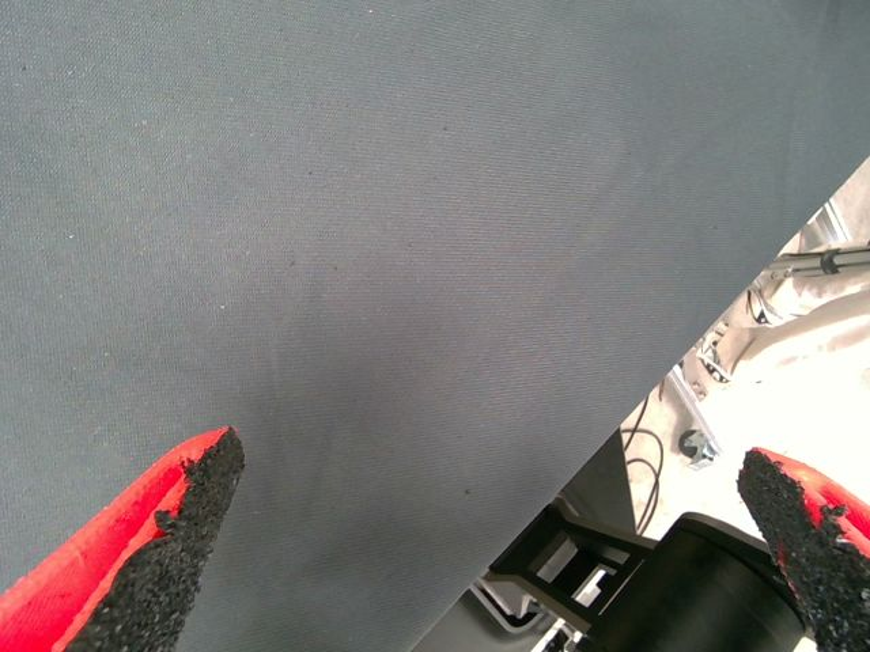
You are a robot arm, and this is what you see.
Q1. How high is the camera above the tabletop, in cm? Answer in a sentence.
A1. It's 16.6 centimetres up.

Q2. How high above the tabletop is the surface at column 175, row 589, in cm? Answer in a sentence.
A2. It's 8.3 centimetres up.

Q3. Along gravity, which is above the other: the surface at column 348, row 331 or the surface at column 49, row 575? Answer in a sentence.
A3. The surface at column 49, row 575 is higher.

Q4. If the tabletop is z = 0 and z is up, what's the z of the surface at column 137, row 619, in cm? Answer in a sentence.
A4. It's 9.0 centimetres up.

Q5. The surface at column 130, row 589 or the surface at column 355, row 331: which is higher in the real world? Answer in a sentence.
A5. It's the surface at column 130, row 589.

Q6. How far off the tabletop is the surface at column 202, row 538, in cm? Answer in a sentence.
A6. Its height is 7.6 centimetres.

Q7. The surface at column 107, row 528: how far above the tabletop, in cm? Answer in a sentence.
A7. Its height is 8.6 centimetres.

